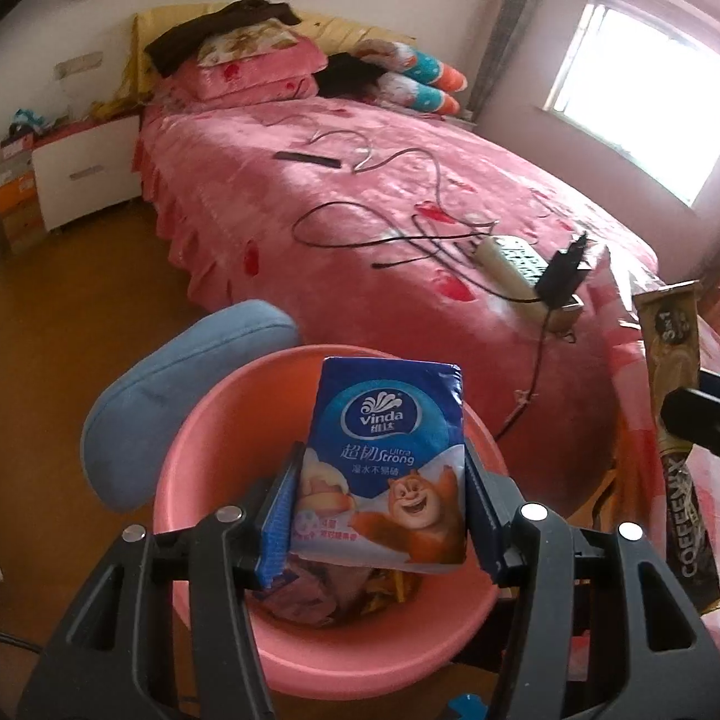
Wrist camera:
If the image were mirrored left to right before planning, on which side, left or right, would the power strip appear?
left
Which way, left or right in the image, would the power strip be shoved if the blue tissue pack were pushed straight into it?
right
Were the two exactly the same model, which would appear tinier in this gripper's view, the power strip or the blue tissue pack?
the power strip
